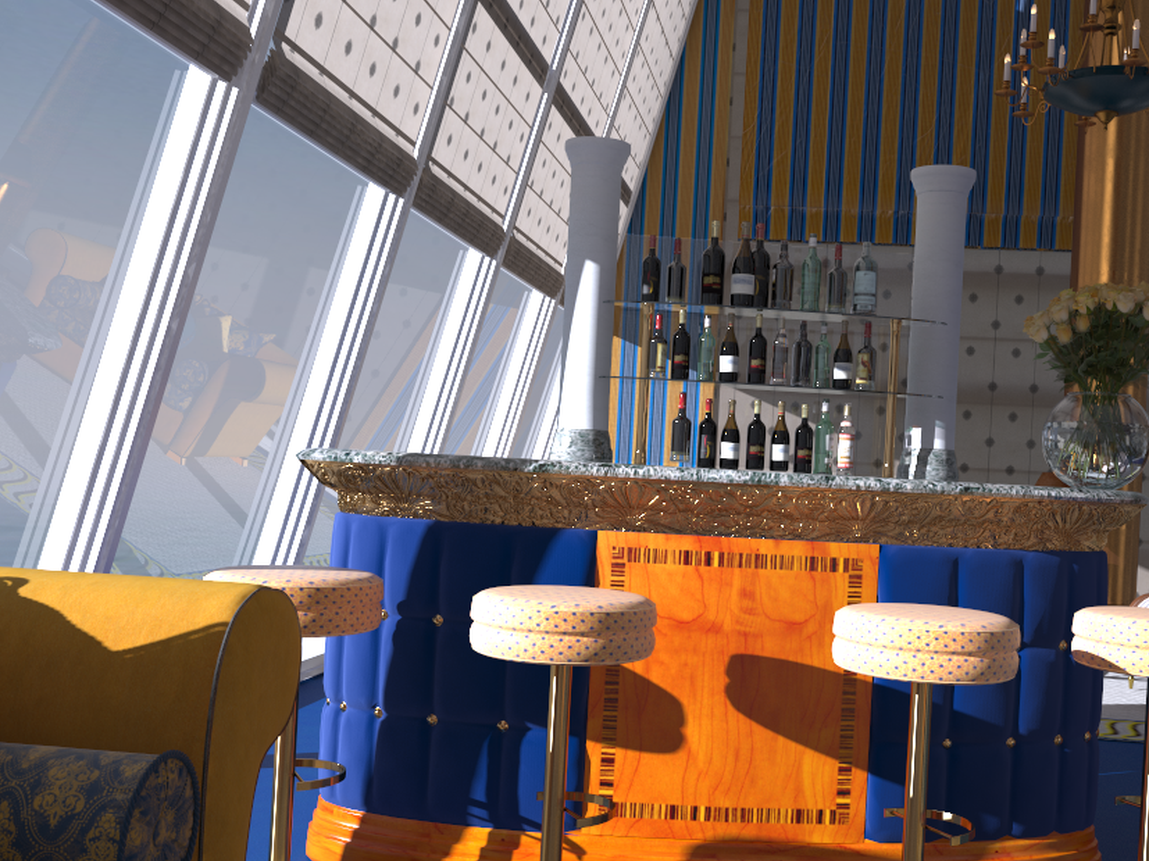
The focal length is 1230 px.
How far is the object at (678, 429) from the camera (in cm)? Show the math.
Edge pixels: (685, 391), (679, 466)
Real size ≈ 26.0 cm
Size in pixels = √((685 − 679)² + (466 − 391)²) = 75 px
Distance = focal length × real size / size in pixels = 1230 × 26.0 / 75 = 426.4 cm
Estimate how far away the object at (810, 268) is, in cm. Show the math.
Edge pixels: (813, 234), (809, 311)
Real size ≈ 26.8 cm
Size in pixels = √((813 − 809)² + (311 − 234)²) = 77 px
Distance = focal length × real size / size in pixels = 1230 × 26.8 / 77 = 428.1 cm
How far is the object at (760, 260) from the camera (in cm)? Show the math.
Edge pixels: (760, 223), (763, 308)
Real size ≈ 29.8 cm
Size in pixels = √((763 − 760)² + (308 − 223)²) = 85 px
Distance = focal length × real size / size in pixels = 1230 × 29.8 / 85 = 431.2 cm
